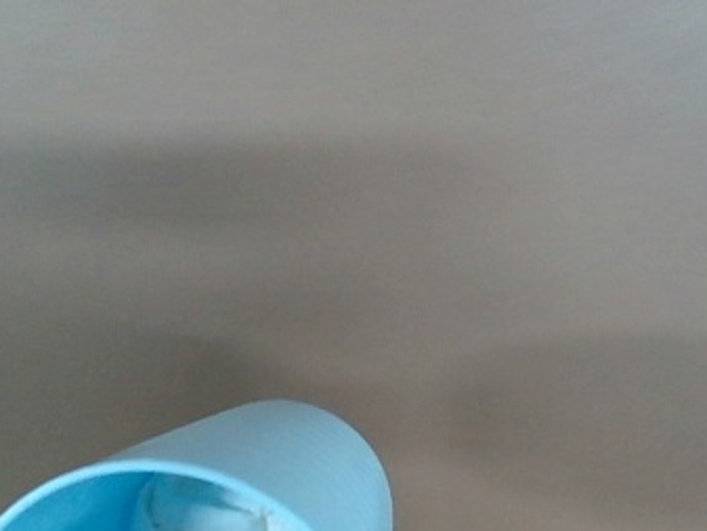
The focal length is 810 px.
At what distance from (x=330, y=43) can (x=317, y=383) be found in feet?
0.402

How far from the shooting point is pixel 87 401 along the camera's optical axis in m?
0.323

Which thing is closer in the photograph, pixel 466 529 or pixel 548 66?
pixel 548 66

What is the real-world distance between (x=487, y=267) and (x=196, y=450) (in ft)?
0.462

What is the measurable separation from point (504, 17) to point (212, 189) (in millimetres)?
117

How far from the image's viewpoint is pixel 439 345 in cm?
29.7

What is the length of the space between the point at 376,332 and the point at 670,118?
0.127m

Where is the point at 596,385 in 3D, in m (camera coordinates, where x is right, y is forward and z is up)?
(0.090, 0.291, -0.044)

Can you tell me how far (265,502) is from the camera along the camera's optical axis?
0.488 feet

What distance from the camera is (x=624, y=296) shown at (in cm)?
28.2

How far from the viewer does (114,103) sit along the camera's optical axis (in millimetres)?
296

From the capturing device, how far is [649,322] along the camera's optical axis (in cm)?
28.3

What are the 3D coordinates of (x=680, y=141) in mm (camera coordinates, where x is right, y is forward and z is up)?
(111, 268, 42)

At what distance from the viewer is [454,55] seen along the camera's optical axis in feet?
0.899

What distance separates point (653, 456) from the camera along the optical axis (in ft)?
0.962

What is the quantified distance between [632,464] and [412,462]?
8.4cm

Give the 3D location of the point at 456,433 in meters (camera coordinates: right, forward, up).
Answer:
(0.039, 0.303, -0.064)

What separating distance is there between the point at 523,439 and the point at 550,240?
0.077m

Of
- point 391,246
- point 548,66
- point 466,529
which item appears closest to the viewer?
point 548,66

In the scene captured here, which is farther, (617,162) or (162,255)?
(162,255)

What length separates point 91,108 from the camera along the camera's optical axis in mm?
297

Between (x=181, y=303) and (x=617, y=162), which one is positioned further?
(x=181, y=303)

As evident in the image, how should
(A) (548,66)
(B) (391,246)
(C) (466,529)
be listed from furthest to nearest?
(C) (466,529) → (B) (391,246) → (A) (548,66)
